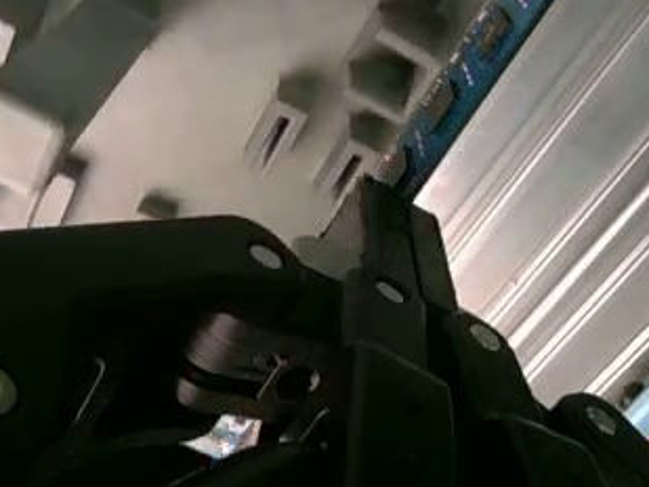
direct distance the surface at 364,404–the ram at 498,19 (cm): 10
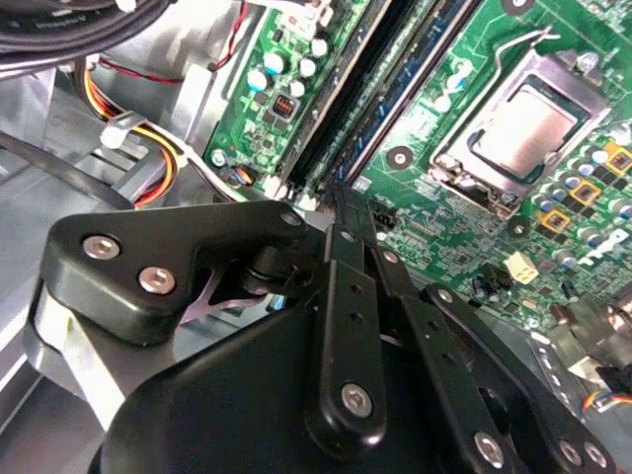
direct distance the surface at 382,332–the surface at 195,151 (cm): 13
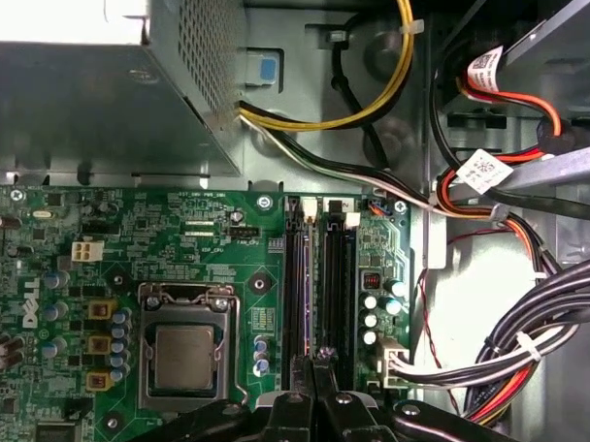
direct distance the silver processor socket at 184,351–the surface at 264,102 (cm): 14
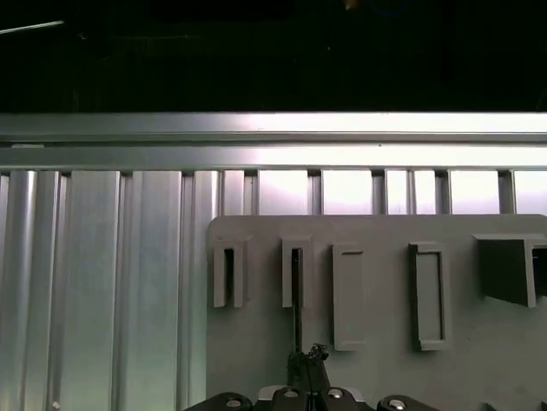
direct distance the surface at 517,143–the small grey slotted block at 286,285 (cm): 17
